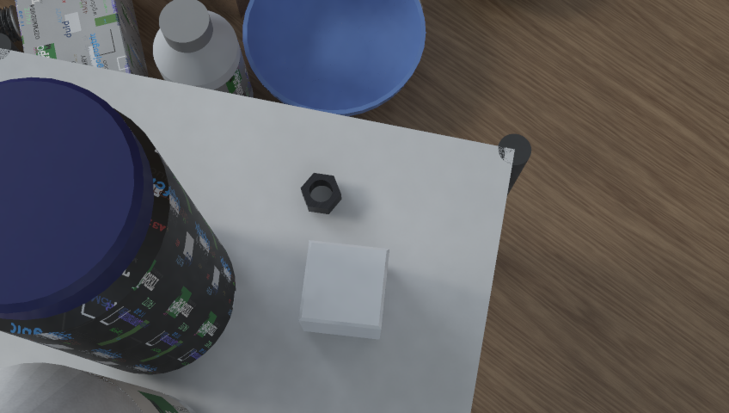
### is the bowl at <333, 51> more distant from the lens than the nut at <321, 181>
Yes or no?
Yes.

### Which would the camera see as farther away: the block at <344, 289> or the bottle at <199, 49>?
The bottle.

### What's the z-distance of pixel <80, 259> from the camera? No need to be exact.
21 cm.

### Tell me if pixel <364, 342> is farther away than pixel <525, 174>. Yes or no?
No.

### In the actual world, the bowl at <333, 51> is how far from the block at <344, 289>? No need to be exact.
31 cm.

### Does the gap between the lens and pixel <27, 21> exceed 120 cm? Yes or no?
No.

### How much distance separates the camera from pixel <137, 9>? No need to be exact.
61 cm.

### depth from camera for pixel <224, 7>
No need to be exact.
60 cm.

